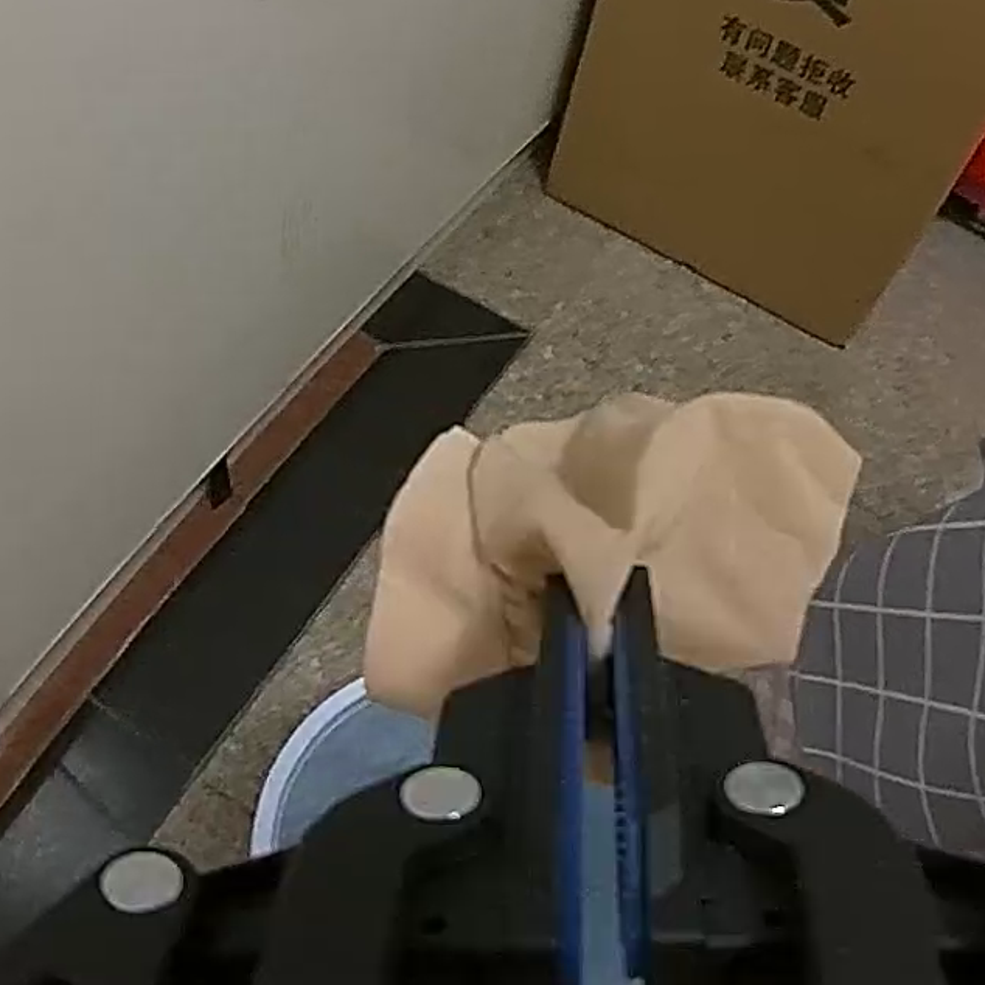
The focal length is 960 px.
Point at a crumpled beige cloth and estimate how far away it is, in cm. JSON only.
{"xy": [625, 529], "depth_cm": 12.4}
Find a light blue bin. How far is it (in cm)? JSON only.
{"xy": [330, 762], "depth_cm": 52.7}
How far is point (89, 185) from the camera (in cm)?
46.3
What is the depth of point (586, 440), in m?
0.137
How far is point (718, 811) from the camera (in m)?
0.076
